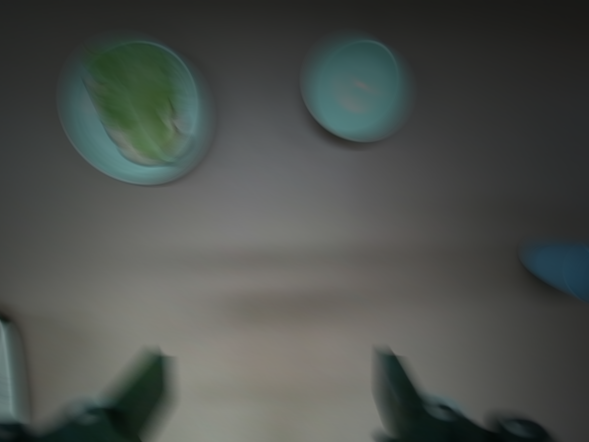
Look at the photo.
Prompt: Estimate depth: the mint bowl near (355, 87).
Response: Approximately 524 millimeters.

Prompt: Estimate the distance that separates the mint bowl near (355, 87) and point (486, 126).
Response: Best guess: 213 millimeters.

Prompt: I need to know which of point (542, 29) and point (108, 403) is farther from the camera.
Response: Looks like point (542, 29).

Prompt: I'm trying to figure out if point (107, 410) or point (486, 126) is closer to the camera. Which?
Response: The closer one is point (107, 410).

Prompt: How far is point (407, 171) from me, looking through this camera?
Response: The depth is 552 millimeters.

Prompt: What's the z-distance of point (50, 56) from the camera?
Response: It's about 518 millimeters away.

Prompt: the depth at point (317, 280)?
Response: It's roughly 570 millimeters from the lens.

